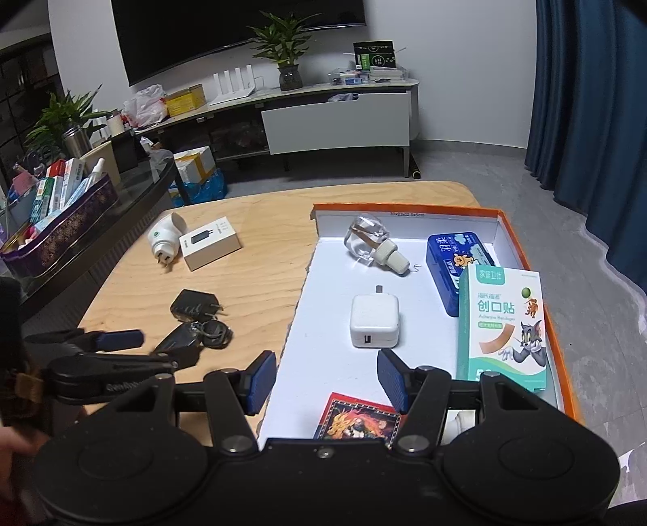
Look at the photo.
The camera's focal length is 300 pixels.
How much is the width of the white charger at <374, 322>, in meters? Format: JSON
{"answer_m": 0.042}
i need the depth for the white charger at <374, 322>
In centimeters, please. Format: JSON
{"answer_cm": 24.5}
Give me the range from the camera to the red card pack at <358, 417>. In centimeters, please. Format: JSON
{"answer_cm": 19.4}
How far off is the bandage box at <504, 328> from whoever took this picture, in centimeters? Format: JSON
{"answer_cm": 19.8}
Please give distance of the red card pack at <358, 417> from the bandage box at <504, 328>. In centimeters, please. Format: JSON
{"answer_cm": 12.7}
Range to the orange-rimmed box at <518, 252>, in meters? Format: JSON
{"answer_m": 0.261}
